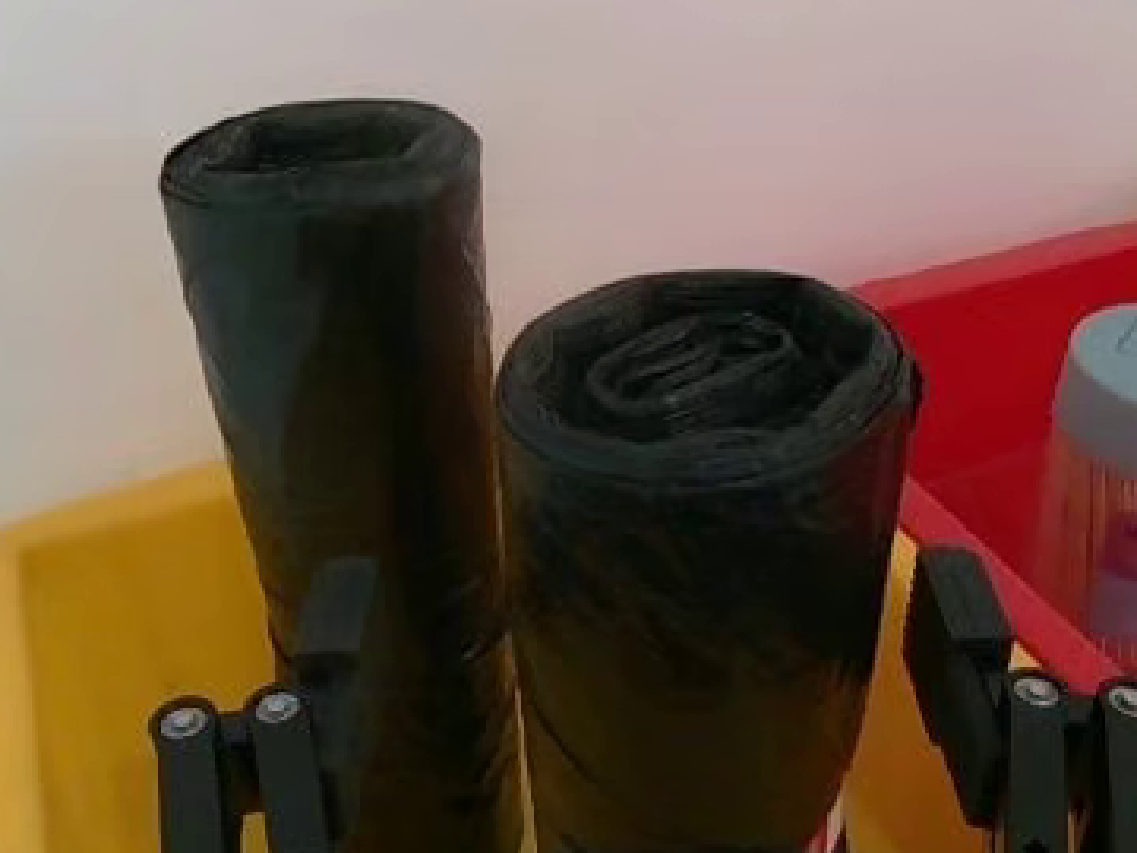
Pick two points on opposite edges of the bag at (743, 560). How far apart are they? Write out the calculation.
Real span ≈ 4.4 cm
Opposite edges: (510, 566), (889, 557)
Apparent span = √((889 − 510)² + (566 − 557)²) = 379 px
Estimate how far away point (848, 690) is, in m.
0.156
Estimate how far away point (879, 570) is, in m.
0.148
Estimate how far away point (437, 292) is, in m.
0.193
